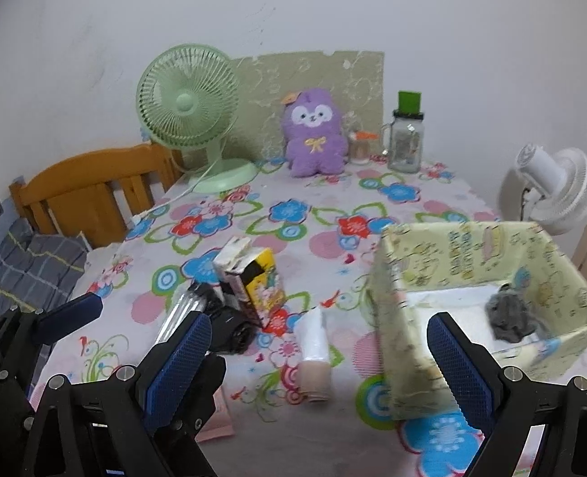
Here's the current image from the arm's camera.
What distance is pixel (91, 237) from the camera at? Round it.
0.86 m
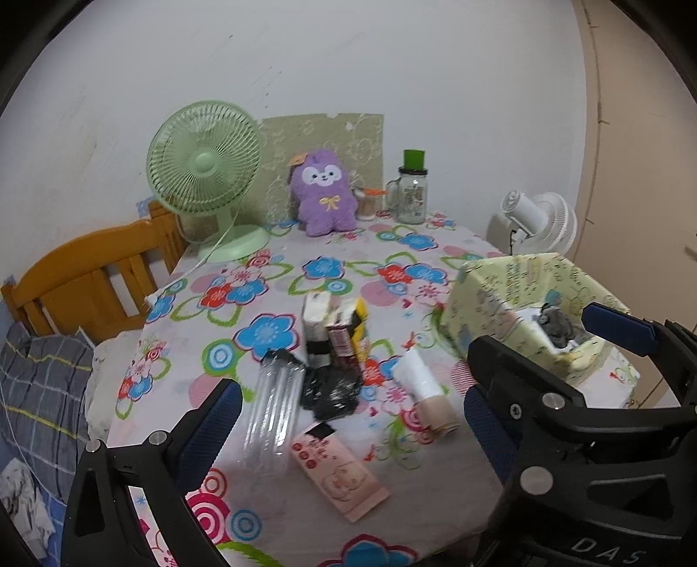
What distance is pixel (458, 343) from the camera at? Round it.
0.29 m
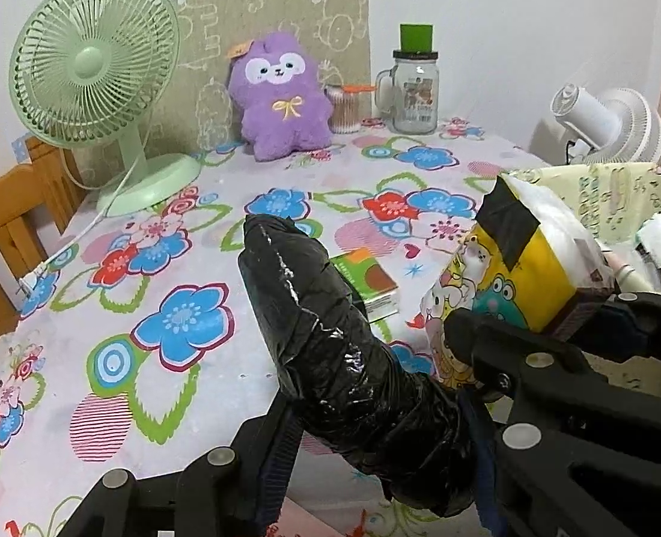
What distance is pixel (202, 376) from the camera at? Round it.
0.23 m
